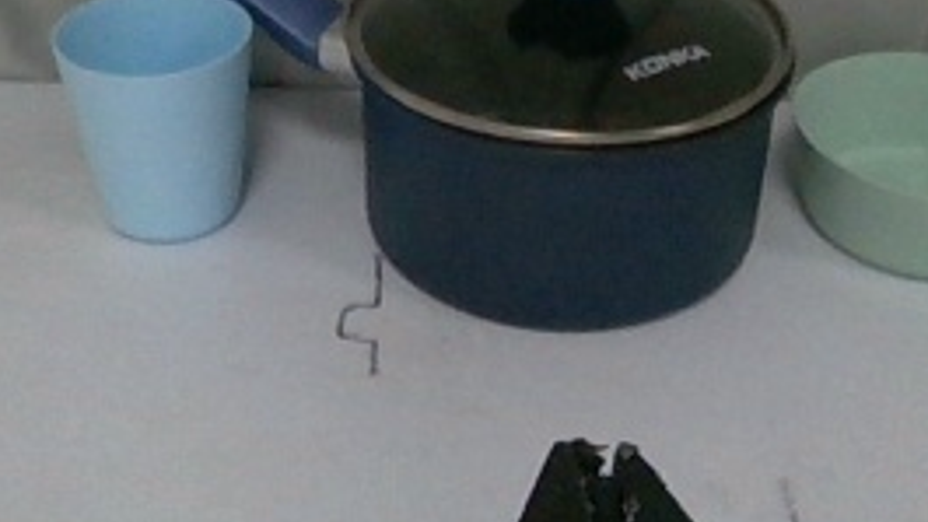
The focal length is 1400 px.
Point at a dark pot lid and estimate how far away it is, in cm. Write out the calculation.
Position in the image: (677, 50)
Opposite edges: (347, 27), (790, 57)
Size in the image = sqrt((790 - 347)^2 + (57 - 27)^2) = 444 px
Physical size: about 16.6 cm
Depth = focal length * physical size / size in the image = 1400 * 16.6 / 444 = 52.3 cm
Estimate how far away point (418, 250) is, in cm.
53.6
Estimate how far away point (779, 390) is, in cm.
50.5
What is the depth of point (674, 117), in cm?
48.2
